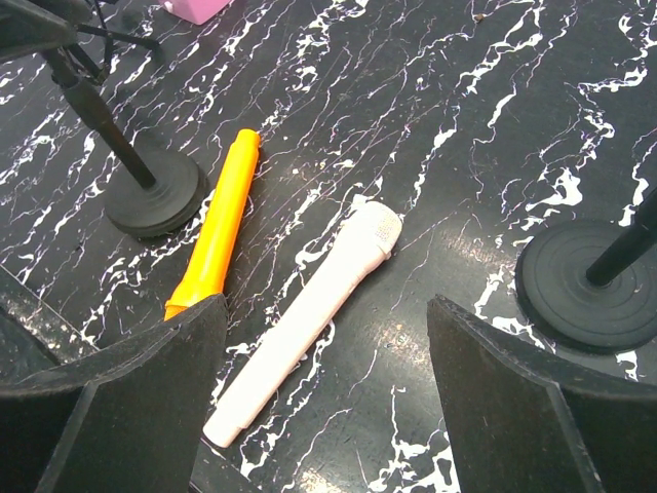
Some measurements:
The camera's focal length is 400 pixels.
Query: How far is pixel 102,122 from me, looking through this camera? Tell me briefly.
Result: Somewhere near 335 mm.
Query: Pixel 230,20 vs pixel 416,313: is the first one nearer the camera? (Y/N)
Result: N
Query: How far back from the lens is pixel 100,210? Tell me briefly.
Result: Close to 463 mm.
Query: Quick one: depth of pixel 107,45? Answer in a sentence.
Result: I'd say 554 mm.
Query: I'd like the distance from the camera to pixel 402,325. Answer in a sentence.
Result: The camera is 339 mm from pixel 402,325.
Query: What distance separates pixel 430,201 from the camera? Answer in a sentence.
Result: That's 381 mm.
